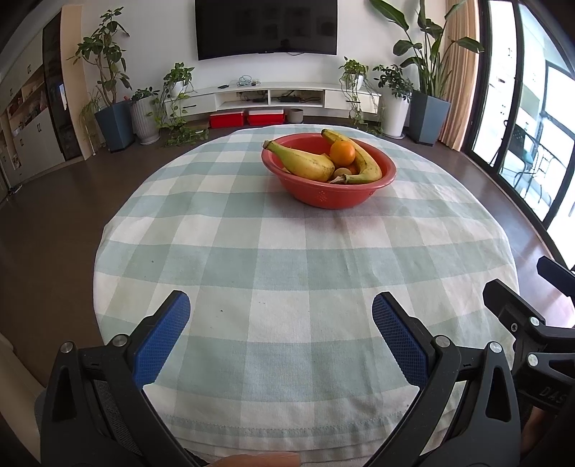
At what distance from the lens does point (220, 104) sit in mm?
1883

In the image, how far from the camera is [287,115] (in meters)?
1.97

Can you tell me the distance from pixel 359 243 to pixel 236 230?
15.3 centimetres

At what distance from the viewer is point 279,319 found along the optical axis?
0.19 m

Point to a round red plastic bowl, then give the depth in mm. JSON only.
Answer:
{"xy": [337, 195], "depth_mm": 262}

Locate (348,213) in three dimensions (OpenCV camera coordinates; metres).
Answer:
(0.094, -0.024, 0.299)

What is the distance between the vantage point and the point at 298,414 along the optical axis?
4.93 inches

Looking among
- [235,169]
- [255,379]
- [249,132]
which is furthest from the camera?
[249,132]

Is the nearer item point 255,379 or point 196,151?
point 255,379

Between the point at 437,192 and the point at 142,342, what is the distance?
0.47 metres

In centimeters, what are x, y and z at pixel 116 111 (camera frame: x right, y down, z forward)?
(-169.2, -122.1, 157.5)

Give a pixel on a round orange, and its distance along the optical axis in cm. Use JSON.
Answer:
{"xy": [342, 152], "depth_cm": 30.6}

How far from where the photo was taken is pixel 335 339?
17.4 centimetres

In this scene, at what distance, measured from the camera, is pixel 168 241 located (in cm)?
26.3

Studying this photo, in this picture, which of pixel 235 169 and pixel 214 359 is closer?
pixel 214 359

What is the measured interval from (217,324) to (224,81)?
7.706ft

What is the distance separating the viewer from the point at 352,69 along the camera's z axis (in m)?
1.53

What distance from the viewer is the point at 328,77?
1821 mm

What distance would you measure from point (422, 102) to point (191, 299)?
2377mm
